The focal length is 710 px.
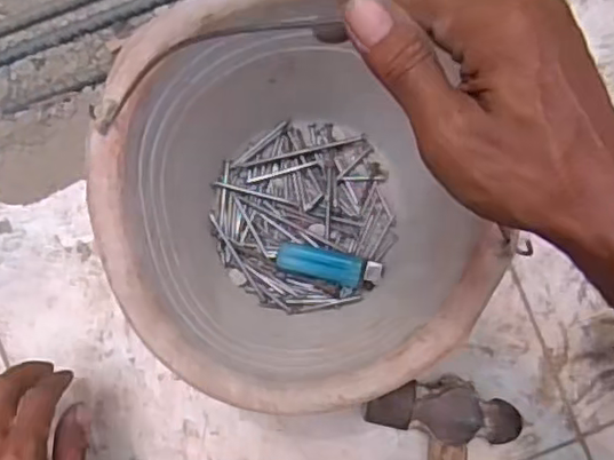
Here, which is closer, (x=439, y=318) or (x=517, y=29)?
(x=517, y=29)

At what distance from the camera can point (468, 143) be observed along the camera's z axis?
0.773 feet

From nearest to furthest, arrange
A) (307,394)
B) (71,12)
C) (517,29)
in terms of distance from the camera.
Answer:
(517,29)
(307,394)
(71,12)

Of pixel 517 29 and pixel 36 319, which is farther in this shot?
pixel 36 319

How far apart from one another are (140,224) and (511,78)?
0.852ft

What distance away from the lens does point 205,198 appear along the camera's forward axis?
21.43 inches

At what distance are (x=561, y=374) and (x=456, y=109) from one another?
0.391 m

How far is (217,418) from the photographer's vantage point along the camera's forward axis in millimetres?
553

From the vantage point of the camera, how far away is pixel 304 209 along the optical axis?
1.832 ft

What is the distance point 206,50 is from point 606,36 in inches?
13.96

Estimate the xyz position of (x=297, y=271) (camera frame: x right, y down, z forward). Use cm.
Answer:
(-0.7, 3.3, 54.9)

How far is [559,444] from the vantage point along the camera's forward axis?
555 millimetres

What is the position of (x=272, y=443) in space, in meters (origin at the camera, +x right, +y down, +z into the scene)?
(-0.027, 0.168, 0.550)

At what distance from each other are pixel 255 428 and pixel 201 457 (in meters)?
0.048

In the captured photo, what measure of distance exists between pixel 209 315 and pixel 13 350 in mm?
201

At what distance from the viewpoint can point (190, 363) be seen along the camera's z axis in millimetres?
401

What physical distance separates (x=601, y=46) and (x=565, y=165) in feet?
1.391

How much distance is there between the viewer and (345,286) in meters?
0.545

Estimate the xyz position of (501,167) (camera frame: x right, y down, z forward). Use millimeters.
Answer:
(65, -21, 235)

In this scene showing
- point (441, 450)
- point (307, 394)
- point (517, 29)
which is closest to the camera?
point (517, 29)

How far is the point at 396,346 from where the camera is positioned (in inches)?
16.11

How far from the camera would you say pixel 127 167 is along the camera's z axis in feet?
1.375

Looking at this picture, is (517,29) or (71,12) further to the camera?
(71,12)
